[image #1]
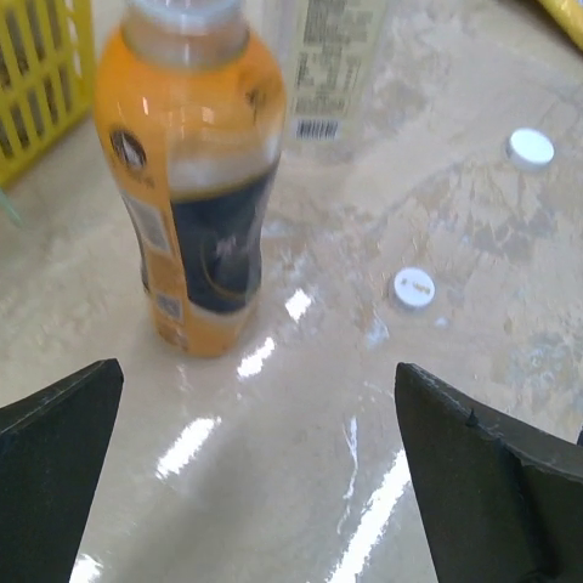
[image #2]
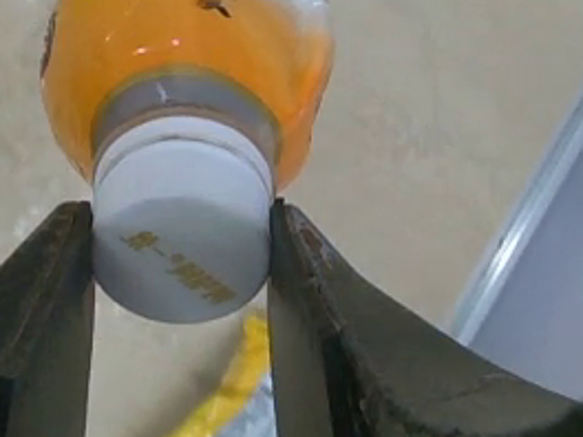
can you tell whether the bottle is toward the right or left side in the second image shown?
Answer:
Left.
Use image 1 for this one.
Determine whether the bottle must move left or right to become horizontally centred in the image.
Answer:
Right.
